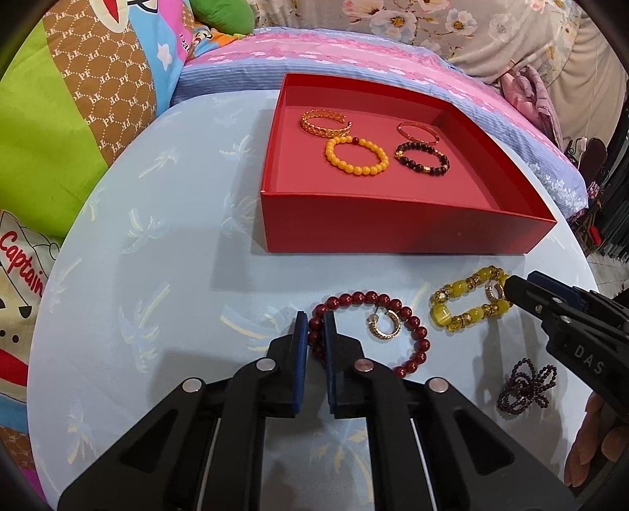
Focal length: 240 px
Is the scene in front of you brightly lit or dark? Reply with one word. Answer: Bright
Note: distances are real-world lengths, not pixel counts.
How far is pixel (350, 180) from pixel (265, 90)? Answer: about 25.8 centimeters
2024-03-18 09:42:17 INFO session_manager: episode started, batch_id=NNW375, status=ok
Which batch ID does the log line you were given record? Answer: NNW375
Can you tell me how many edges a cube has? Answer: Twelve edges
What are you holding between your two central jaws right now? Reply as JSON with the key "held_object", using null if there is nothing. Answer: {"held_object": null}
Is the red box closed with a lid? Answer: No, the red box is open.
